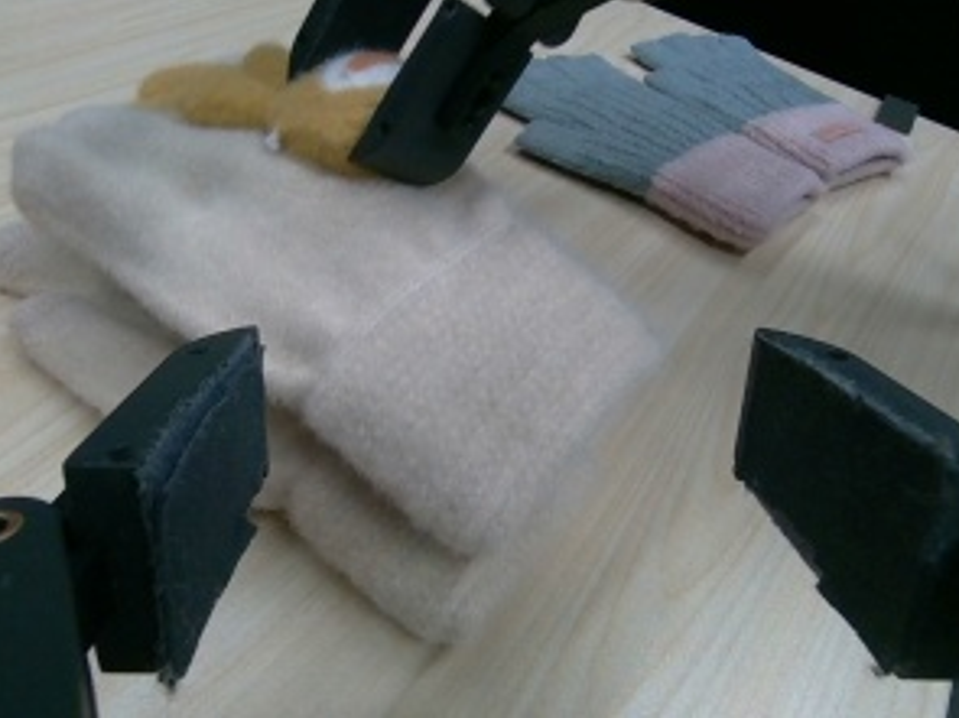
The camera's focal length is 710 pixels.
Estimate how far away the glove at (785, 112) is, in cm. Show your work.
Physical span: about 15.2 cm
Opposite edges: (654, 39), (890, 170)
Apparent span = sqrt((890 - 654)^2 + (170 - 39)^2) = 270 px
Depth = focal length * physical span / apparent span = 710 * 15.2 / 270 = 40.0 cm
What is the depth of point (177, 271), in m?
0.155
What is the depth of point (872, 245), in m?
0.312
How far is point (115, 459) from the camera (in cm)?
6.7
